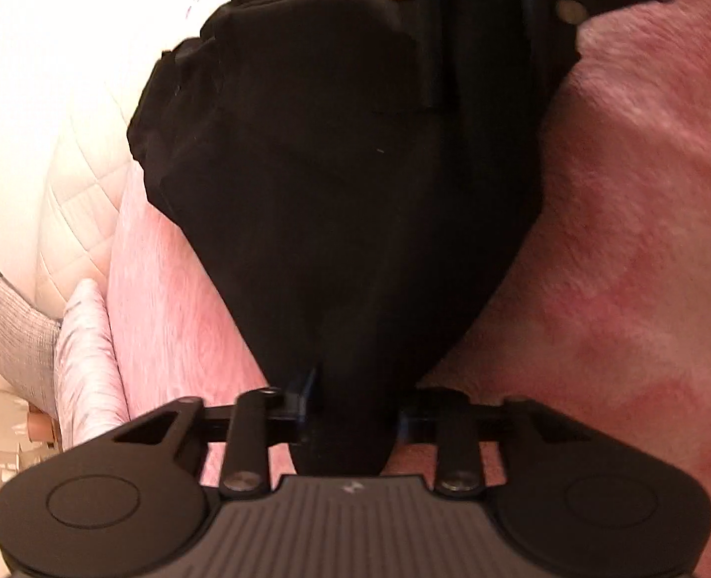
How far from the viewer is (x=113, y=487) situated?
0.051 metres

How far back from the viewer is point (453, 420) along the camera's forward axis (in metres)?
0.088

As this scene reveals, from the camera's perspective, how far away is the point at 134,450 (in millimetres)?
64

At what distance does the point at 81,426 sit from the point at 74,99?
0.857 meters

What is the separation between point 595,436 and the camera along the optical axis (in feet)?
0.221

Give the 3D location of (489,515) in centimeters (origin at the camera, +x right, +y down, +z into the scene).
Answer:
(2.3, 3.9, 5.3)

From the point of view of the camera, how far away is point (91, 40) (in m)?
0.658

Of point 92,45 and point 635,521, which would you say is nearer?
point 635,521

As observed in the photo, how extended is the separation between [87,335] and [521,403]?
0.923 metres

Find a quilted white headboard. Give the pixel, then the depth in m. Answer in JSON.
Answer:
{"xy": [87, 192], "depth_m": 0.829}

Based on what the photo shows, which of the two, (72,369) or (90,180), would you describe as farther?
(90,180)

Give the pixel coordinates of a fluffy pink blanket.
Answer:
[659,247]

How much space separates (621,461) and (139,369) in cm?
56.3

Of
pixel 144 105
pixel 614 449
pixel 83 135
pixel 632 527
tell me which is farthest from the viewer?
pixel 83 135

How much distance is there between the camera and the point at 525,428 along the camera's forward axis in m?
0.078

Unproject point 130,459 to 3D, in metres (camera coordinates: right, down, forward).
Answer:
(-0.047, 0.036, 0.061)

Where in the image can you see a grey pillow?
(23, 337)

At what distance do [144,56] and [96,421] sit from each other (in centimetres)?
90.9

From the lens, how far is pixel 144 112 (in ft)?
1.543

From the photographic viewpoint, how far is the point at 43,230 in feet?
2.645
